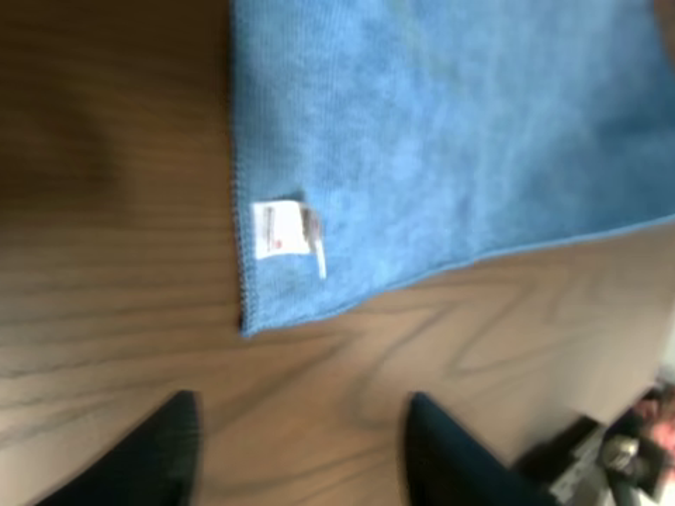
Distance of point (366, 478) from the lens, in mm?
263 mm
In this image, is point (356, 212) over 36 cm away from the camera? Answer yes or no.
no
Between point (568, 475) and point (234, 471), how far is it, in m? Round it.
0.42 m
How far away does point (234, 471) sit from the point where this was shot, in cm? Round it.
19 cm
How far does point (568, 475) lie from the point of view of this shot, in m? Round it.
0.48 m
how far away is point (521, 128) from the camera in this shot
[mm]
271 mm
